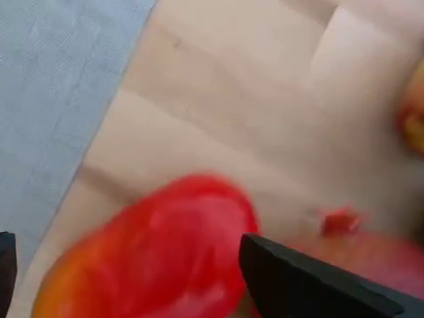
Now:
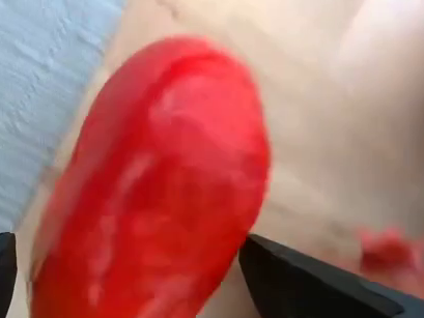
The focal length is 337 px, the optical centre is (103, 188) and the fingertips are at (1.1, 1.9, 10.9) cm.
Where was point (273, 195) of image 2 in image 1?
[257, 183]
